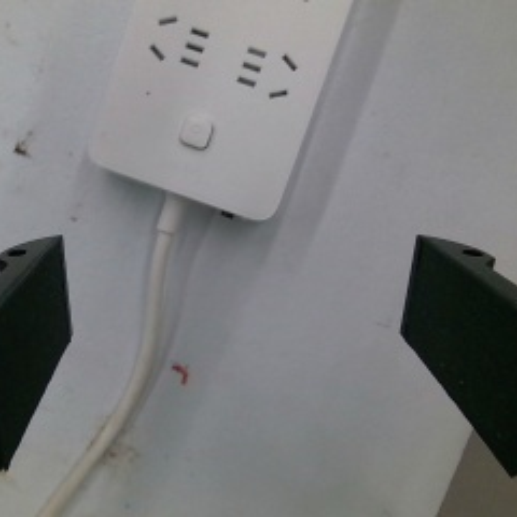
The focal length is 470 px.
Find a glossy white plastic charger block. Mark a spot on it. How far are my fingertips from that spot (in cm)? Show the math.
Where the fingertips would meet: at (236, 289), depth ~ 11.4 cm
Glossy white plastic charger block: at (222, 61), depth ~ 19.6 cm
Forward = object depth - fingertip depth = 19.6 - 11.4 = 8.2 cm
Right of the fingertips ~ 0.2 cm
Down from the fingertips ~ -9.0 cm
Distance = sqrt(forward**2 + right**2 + down**2) = sqrt(8.2**2 + 0.2**2 + (-9.0)**2) = 12.2 cm
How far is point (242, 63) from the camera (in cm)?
19.6
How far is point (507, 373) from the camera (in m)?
0.077
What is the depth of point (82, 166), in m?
0.231
